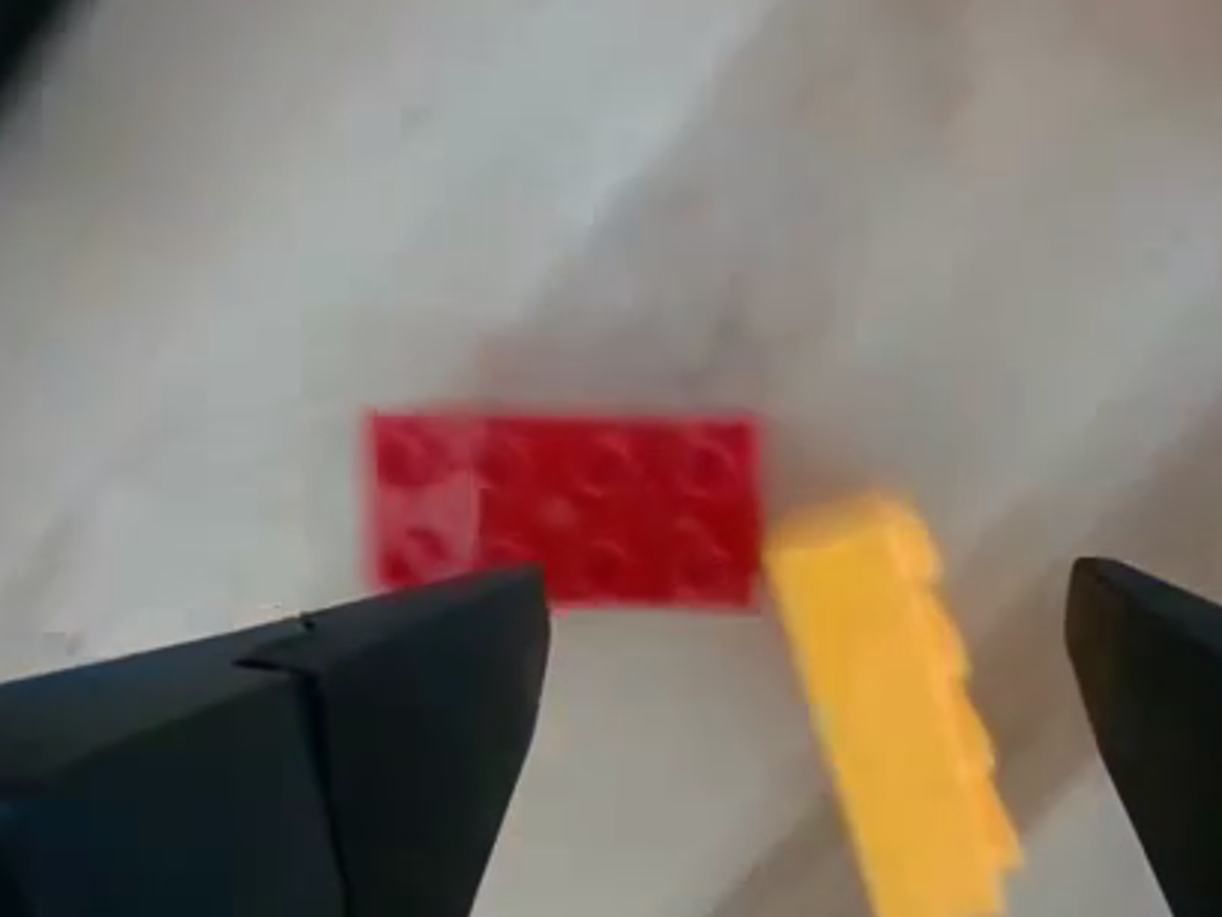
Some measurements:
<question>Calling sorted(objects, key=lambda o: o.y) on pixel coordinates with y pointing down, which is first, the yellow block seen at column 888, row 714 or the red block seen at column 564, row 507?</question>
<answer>The red block.</answer>
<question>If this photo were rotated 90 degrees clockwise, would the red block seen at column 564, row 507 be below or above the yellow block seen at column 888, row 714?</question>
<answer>Above.</answer>
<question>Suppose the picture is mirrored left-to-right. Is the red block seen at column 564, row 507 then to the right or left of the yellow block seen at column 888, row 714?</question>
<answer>Right.</answer>
